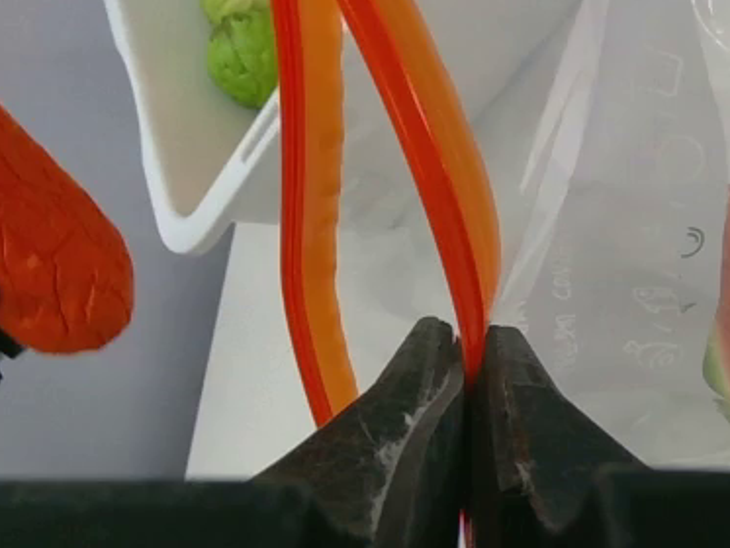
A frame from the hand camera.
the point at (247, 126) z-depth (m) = 0.590
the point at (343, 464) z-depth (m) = 0.087
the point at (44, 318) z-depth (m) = 0.234
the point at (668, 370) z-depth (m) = 0.331
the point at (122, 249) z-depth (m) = 0.245
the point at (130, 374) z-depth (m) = 0.770
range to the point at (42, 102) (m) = 0.695
